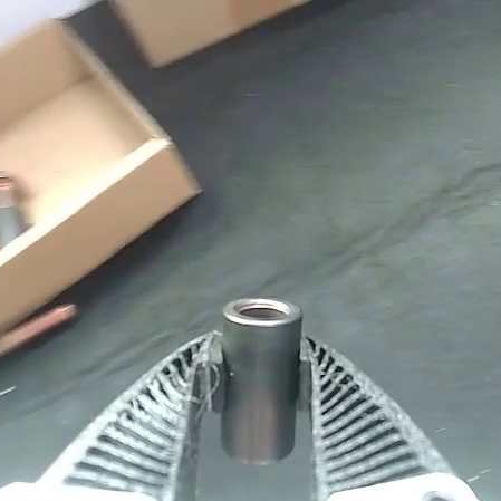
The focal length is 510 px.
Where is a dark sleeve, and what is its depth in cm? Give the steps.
Location: (260, 389)
Opposite edges: (225, 377), (299, 385)
Size in the image = √((299 - 225)² + (385 - 377)²) = 74 px
Real size ≈ 1.8 cm
Distance from the camera = focal length · real size / size in the image = 510 · 1.8 / 74 = 12.4 cm
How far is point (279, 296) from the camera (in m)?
0.246
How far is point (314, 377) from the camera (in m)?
0.112
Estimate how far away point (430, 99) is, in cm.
28.1
